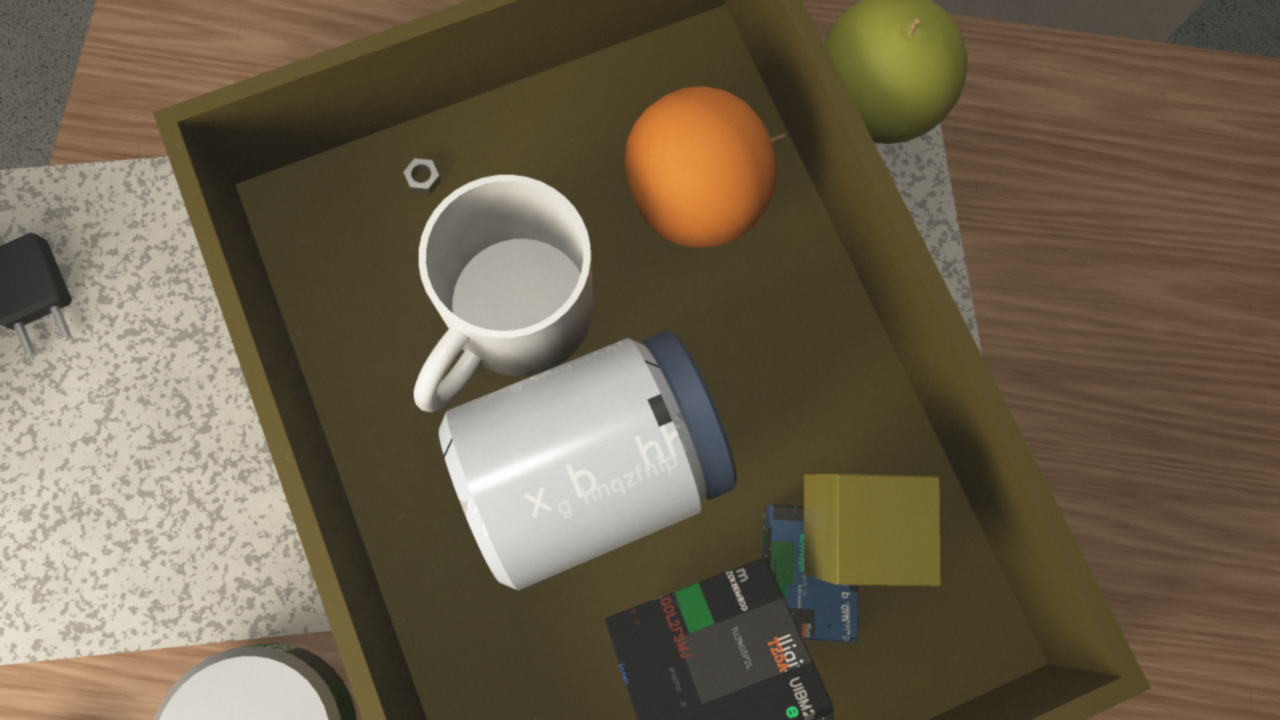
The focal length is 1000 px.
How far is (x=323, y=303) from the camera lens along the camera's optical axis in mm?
510

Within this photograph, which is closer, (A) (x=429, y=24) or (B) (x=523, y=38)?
(A) (x=429, y=24)

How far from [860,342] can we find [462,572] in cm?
23.1

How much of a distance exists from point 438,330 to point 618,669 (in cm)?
19.0

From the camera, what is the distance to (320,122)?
19.73 inches

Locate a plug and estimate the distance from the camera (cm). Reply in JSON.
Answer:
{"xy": [31, 287], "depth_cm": 49.7}

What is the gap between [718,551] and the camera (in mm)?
488

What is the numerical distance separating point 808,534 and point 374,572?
0.683 ft

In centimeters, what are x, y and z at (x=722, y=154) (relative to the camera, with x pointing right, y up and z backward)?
(3.8, 9.3, -45.3)

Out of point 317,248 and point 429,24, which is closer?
point 429,24

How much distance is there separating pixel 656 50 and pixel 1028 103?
208mm

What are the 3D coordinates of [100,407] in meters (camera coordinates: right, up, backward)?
(-0.270, -0.024, -0.498)

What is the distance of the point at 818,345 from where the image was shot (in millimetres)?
512

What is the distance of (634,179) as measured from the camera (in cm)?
47.6

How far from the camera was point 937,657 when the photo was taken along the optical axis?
479 mm

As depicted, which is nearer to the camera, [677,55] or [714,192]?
[714,192]

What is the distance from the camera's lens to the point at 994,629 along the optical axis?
0.48 meters

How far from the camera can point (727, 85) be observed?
54.4cm

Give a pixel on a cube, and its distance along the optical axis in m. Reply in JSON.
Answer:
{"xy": [872, 529], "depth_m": 0.424}
